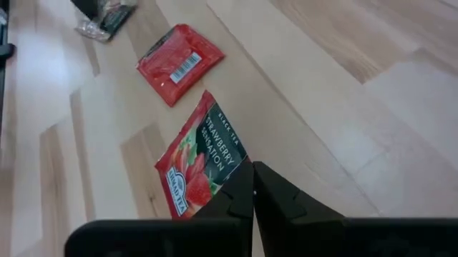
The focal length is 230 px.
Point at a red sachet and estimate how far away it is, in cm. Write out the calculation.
Position in the image: (183, 54)
Endpoints: (151, 86), (203, 37)
Apparent size = √((203 - 151)² + (86 - 37)²) = 71 px
True size ≈ 6.4 cm
Depth = focal length × true size / apparent size = 230 × 6.4 / 71 = 20.7 cm
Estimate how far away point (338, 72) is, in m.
0.158
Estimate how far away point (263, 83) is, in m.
0.174
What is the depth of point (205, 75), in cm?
19.7
